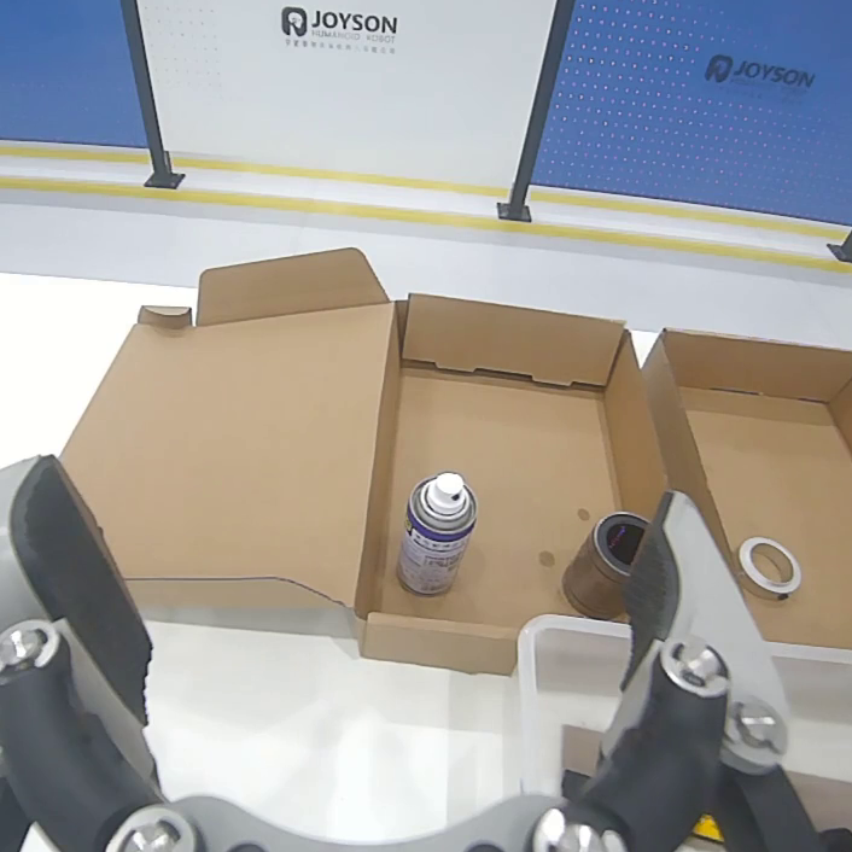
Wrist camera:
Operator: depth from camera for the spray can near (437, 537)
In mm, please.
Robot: 358 mm
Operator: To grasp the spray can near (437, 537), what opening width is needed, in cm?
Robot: 4.0 cm
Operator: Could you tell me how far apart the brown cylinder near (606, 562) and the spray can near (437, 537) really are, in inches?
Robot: 4.5 in
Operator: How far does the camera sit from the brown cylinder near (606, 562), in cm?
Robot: 37.4 cm
